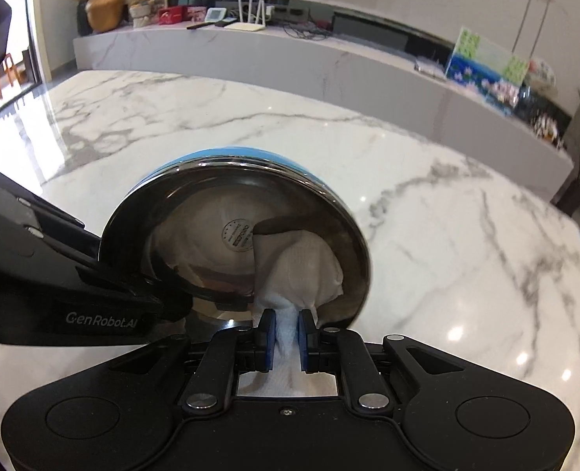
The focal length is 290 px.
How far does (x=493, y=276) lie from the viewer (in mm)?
244

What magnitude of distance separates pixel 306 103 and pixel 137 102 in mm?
271

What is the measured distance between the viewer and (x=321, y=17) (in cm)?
123.1

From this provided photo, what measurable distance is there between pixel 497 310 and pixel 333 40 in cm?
144.6

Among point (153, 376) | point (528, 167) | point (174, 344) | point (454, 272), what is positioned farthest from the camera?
point (528, 167)

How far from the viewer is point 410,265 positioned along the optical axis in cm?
24.0

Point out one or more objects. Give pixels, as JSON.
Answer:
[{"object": "white cloth", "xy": [294, 268]}]

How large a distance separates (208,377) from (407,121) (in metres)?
1.40

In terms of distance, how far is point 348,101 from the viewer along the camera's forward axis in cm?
127.0

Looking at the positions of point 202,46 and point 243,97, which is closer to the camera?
point 243,97

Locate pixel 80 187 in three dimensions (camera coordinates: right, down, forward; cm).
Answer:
(-22.6, -5.4, 25.6)

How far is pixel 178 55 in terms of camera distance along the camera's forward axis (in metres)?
1.38

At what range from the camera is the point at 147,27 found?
4.539ft

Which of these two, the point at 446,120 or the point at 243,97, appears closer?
the point at 243,97

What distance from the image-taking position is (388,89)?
3.782 feet

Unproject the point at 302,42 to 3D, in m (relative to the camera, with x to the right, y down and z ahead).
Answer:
(0.056, -0.892, 1.138)

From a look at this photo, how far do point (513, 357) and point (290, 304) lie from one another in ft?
0.71

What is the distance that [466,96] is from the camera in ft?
3.30
